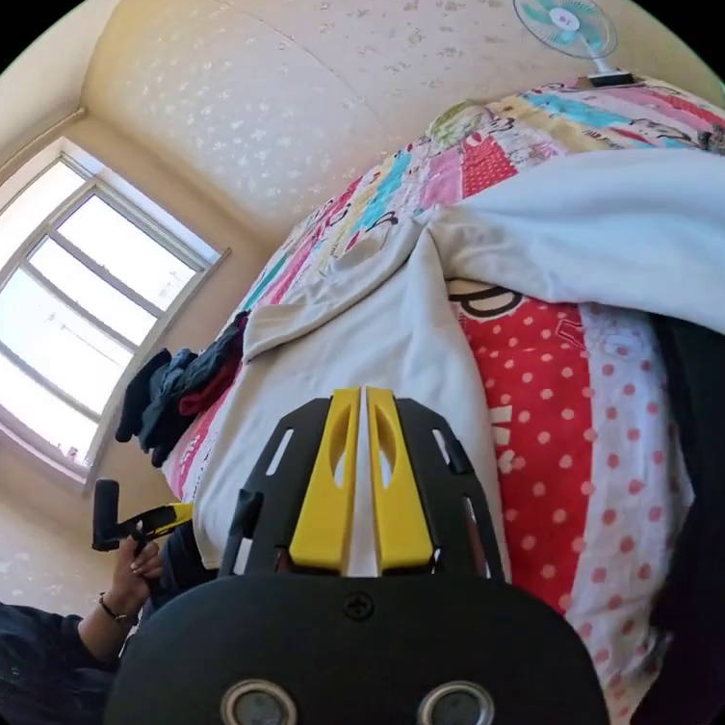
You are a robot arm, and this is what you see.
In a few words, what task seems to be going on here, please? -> Arranging or folding clothes
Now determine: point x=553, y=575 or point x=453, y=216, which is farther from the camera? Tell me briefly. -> Farther: point x=453, y=216
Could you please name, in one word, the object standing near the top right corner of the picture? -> Fan
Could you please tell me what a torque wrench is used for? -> A torque wrench is used to tighten bolts or nuts to a specific torque.
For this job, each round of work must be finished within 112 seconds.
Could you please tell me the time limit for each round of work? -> Each round must be finished within 112 seconds.
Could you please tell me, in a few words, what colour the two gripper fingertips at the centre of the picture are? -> Bright yellow
